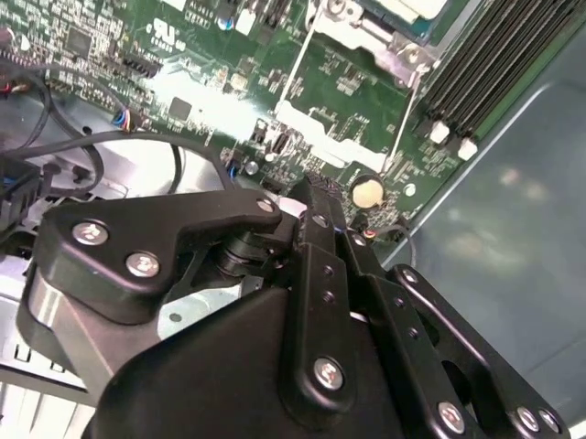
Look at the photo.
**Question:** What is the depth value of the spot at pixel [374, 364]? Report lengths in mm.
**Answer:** approx. 80mm

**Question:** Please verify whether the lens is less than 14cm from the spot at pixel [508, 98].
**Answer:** no

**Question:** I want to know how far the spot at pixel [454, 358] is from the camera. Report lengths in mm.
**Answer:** approx. 100mm

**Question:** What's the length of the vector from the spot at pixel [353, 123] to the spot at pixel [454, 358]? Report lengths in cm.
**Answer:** approx. 14.4cm

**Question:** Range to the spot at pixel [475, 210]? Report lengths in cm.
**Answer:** approx. 19.9cm

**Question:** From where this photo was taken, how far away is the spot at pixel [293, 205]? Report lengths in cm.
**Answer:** approx. 13.7cm

